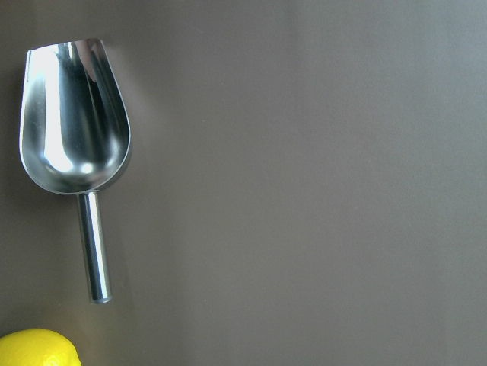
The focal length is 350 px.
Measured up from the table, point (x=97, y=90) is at 2.0 cm.
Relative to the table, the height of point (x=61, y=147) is 2.5 cm.
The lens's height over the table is 34.4 cm.
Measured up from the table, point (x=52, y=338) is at 2.9 cm.
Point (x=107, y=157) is 2.1 cm above the table.
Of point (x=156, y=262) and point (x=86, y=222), point (x=156, y=262) is lower.
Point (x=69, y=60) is 1.7 cm above the table.
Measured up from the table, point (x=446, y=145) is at 0.0 cm.
